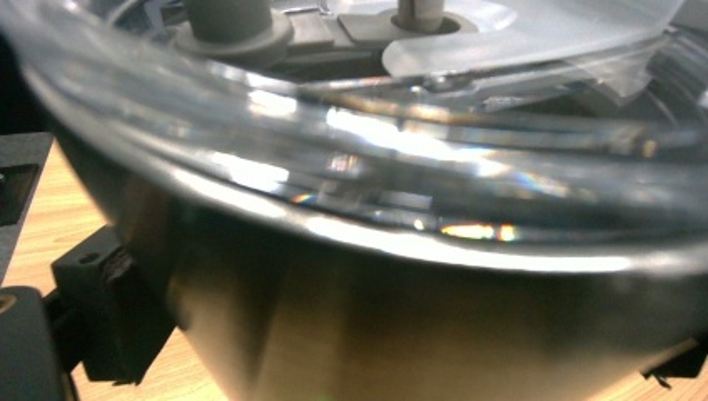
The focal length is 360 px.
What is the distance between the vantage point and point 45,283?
278 millimetres

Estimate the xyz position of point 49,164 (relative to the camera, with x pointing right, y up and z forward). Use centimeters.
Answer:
(-32.0, 3.8, 37.7)

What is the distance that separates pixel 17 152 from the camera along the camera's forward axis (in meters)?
1.303

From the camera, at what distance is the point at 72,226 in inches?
12.64

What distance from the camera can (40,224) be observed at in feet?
1.049

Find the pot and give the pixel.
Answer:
[401,276]

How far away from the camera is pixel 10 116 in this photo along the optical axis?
1.136 m

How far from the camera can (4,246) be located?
1.026 meters

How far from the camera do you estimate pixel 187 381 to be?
237 millimetres

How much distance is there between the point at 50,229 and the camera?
317 mm
